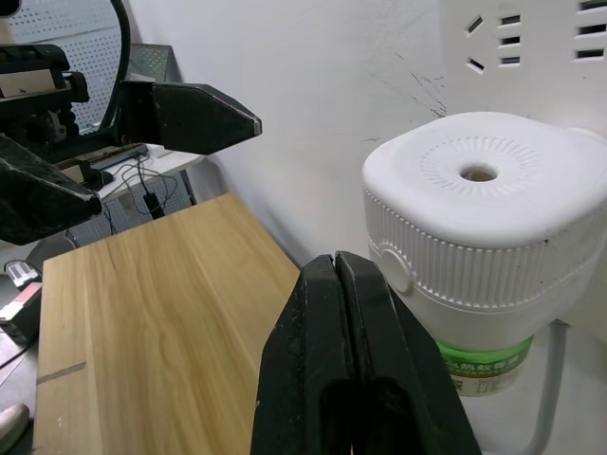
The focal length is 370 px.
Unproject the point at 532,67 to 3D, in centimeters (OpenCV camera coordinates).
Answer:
(7.9, -5.4, 12.6)

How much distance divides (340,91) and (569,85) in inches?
6.94

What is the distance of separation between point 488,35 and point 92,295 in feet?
1.673

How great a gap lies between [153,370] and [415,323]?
0.370 m

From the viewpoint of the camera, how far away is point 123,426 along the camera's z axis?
1.074 feet

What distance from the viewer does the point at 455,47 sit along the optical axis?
0.497 feet

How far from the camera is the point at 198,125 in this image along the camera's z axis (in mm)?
154

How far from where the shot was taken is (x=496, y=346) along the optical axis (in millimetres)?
101

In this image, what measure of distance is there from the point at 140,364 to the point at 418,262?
369 mm

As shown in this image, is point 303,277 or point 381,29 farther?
point 381,29

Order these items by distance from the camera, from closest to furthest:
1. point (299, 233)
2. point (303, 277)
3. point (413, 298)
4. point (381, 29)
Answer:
point (303, 277) < point (413, 298) < point (381, 29) < point (299, 233)

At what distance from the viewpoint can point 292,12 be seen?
0.293m

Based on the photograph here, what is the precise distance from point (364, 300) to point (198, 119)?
113mm

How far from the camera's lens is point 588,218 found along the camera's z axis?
0.273ft

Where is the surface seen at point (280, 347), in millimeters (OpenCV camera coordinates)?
(-4, 22, 66)

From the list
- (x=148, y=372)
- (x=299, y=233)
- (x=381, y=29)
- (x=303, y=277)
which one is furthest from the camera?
(x=299, y=233)

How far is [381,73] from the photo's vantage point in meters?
0.228

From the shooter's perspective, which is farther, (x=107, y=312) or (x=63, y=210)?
(x=107, y=312)

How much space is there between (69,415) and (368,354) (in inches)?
15.62

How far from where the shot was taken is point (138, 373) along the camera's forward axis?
1.208ft

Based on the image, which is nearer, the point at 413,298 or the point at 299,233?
the point at 413,298

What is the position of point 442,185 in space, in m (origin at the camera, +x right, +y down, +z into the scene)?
(0.036, -0.010, 0.096)

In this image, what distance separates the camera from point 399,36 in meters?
0.203
